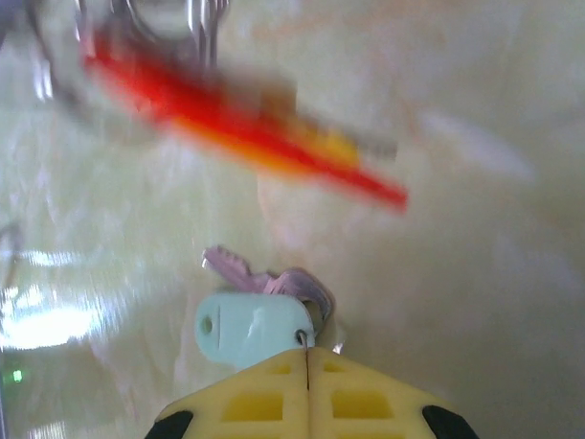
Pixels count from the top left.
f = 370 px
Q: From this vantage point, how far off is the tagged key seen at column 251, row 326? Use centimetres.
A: It's roughly 11.3 centimetres from the lens.
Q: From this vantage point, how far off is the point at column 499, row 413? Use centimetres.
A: It's roughly 7.7 centimetres from the lens.
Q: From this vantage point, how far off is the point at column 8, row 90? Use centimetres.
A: It's roughly 27.2 centimetres from the lens.
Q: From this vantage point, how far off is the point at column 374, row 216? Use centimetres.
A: It's roughly 9.8 centimetres from the lens.
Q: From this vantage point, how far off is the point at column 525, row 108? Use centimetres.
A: It's roughly 8.1 centimetres from the lens.
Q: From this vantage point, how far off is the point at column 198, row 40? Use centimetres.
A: It's roughly 15.1 centimetres from the lens.
